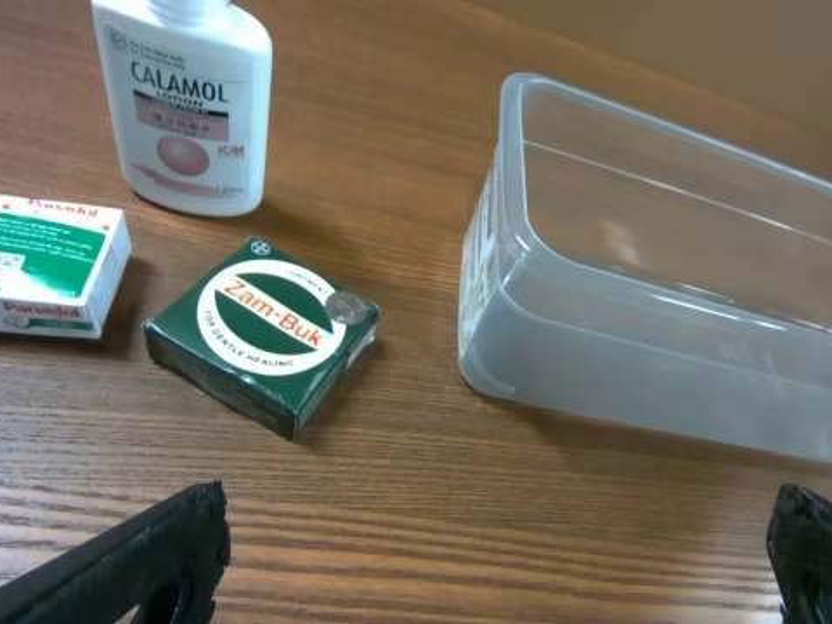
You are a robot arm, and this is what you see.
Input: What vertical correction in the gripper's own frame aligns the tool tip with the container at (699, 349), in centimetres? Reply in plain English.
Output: The up/down offset of the container at (699, 349) from the tool axis, in the gripper's frame, is 4.1 centimeters down.
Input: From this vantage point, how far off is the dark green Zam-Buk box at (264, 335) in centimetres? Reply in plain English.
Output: 21.6 centimeters, roughly.
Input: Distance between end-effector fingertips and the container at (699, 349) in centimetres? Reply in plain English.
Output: Roughly 15.7 centimeters.
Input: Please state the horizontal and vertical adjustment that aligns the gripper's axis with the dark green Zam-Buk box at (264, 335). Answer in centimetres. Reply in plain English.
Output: You'd move 9.1 centimeters to the left and 3.1 centimeters down.
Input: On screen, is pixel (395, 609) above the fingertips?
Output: Nope.
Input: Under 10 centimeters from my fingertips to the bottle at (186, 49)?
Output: Nope.
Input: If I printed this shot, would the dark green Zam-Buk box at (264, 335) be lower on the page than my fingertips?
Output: Nope.
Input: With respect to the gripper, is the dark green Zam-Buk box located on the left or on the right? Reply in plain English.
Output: Left, I think.
